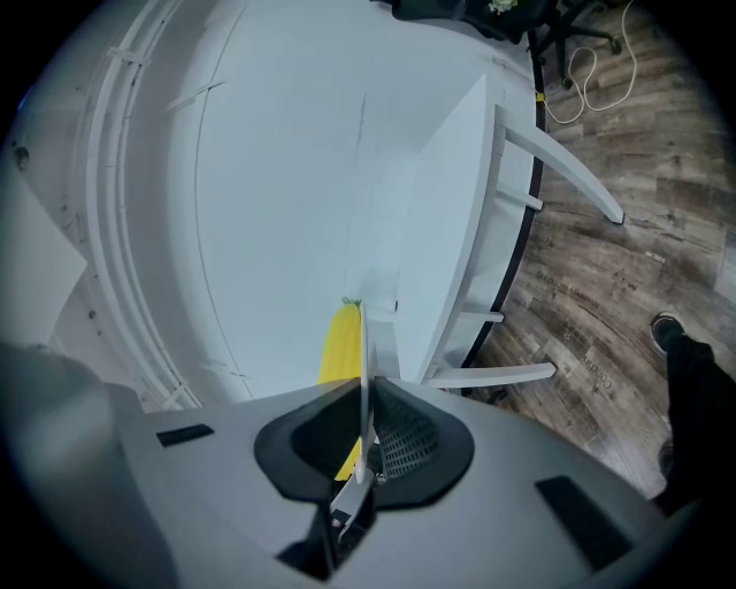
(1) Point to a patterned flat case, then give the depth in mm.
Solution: not in the image
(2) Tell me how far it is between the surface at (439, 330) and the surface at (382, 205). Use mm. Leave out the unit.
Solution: 722
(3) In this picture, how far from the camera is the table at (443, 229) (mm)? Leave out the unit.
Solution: 411
